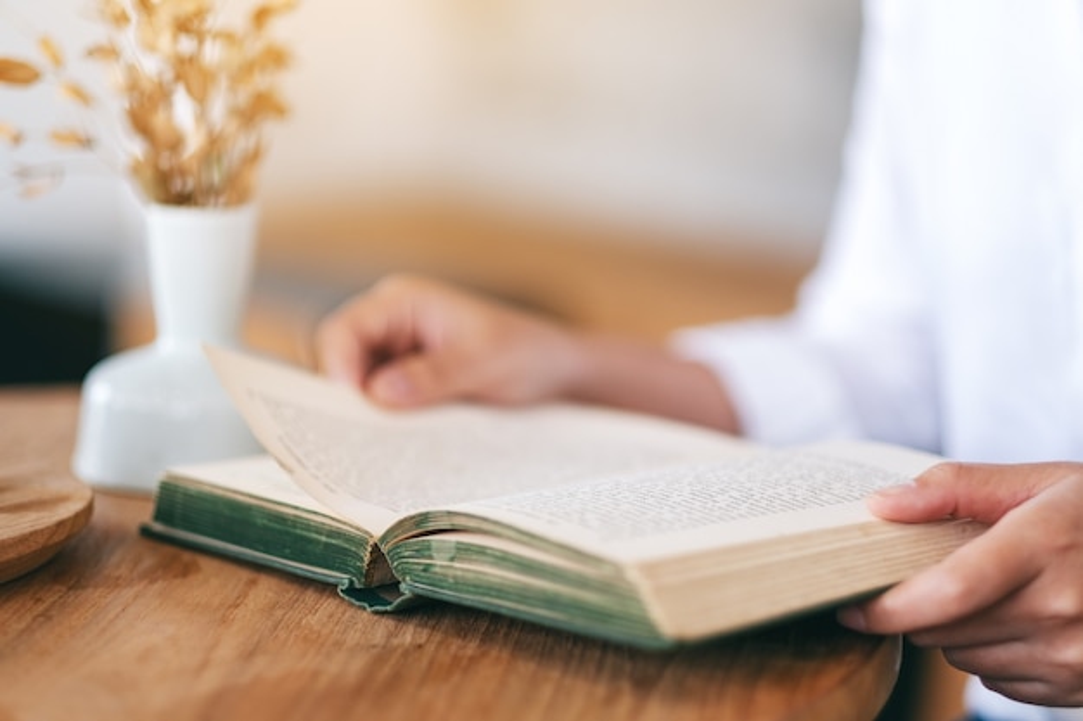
In real life, the white ceramic vase is about 12.4 cm long.
In real life, the open book is about 27.6 cm long.
Between the white ceramic vase and the open book, the one lying at greater depth is the white ceramic vase.
The white ceramic vase measures 7.0 cm across.
